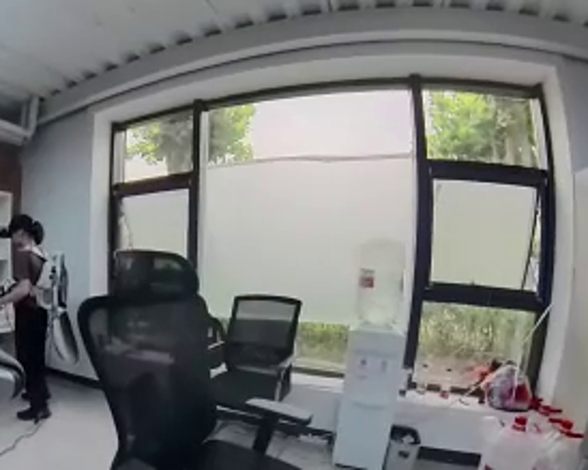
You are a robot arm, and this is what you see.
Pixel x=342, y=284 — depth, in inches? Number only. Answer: 96.1
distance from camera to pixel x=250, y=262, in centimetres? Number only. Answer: 259.7
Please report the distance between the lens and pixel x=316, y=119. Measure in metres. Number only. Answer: 2.647
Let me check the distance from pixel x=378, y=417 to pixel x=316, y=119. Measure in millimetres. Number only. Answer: 2138
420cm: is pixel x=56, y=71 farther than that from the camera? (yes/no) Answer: No
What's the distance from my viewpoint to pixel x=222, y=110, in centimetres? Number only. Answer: 281.8
